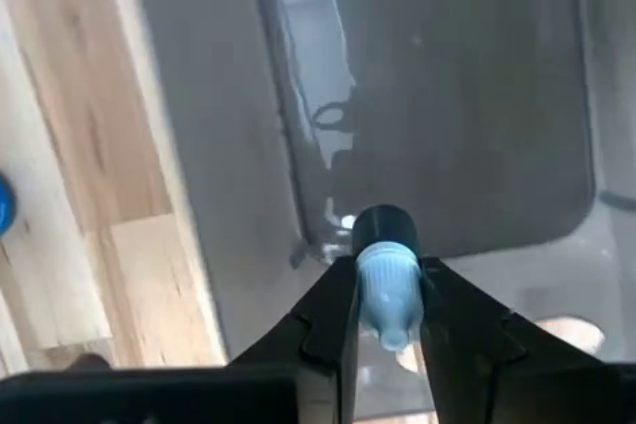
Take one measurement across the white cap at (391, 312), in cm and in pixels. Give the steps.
True span ≈ 2.4 cm
Opposite edges: (386, 241), (395, 352)
Apparent span = √((395 - 386)² + (352 - 241)²) = 111 px
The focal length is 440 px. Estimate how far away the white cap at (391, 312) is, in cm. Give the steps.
Depth = focal length · true span / apparent span = 440 · 2.4 / 111 = 9.5 cm
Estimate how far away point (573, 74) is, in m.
0.17
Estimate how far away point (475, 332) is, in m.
0.07
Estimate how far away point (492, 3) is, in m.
0.17
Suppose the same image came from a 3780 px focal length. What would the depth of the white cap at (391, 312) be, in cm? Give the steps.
Depth = focal length · true span / apparent span = 3780 · 2.4 / 111 = 81.7 cm
